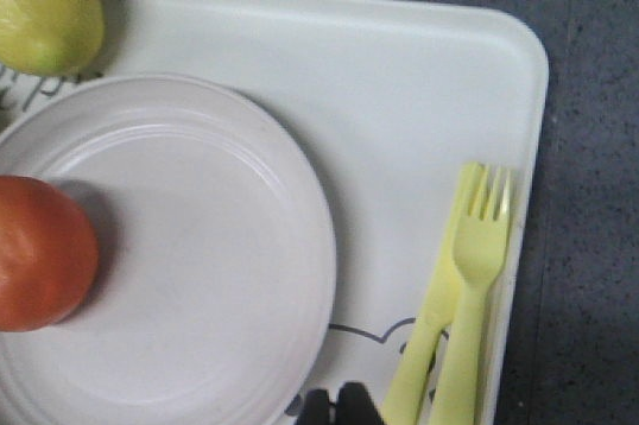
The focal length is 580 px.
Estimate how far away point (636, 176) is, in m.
0.276
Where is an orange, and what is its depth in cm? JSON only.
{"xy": [21, 252], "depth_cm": 24.5}
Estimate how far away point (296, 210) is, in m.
0.292
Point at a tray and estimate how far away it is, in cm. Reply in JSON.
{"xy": [384, 107], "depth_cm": 29.8}
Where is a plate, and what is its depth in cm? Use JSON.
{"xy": [183, 298], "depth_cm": 28.9}
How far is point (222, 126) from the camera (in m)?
0.308
